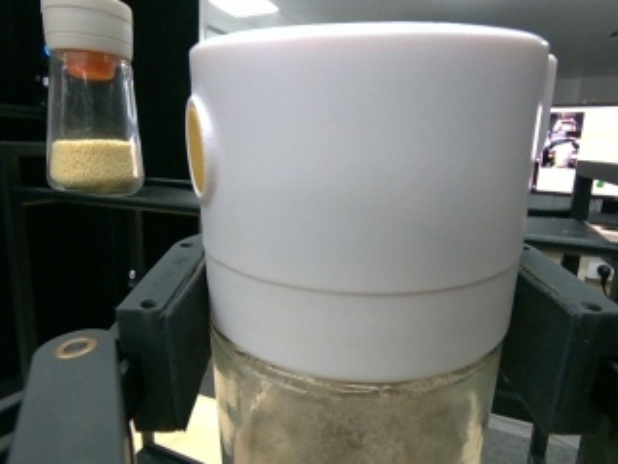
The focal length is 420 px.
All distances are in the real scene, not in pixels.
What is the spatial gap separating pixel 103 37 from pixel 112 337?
256 mm

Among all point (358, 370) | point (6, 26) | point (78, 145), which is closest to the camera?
point (358, 370)

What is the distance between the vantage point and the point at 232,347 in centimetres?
7.5

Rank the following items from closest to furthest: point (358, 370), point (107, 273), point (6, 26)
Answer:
point (358, 370)
point (6, 26)
point (107, 273)

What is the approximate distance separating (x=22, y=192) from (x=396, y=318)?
308 mm

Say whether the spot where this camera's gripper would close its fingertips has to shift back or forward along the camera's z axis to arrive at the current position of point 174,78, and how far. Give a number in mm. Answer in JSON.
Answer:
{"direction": "forward", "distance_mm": 1177}

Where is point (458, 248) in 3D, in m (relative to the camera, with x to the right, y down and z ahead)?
(0.022, 0.002, 0.062)

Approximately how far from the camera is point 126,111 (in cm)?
28.4

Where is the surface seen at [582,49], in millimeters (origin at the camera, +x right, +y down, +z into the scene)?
(3122, -2085, 4765)

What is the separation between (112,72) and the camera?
0.272 metres

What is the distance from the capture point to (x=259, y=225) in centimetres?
6.2

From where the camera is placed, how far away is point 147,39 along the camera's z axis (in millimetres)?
1307

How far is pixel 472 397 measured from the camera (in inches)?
2.90

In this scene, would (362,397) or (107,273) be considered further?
(107,273)

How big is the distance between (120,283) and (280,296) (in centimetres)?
155.9

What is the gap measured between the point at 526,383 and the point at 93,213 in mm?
1580

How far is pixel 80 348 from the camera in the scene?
66 millimetres

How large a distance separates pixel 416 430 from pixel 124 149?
0.890ft

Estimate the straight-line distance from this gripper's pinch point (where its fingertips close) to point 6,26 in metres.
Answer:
1.463

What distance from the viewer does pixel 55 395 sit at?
57 mm

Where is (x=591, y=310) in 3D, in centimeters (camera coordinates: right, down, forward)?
(4.8, 1.3, 7.1)

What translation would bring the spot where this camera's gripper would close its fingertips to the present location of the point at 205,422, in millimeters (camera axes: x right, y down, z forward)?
(-129, 212, 372)

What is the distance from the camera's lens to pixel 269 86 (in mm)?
56

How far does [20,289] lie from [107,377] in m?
0.299

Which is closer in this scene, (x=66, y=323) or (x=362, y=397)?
(x=362, y=397)

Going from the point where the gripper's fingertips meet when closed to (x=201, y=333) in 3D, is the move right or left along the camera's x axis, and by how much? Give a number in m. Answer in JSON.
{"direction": "left", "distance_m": 0.030}

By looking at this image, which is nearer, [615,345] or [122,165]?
[615,345]
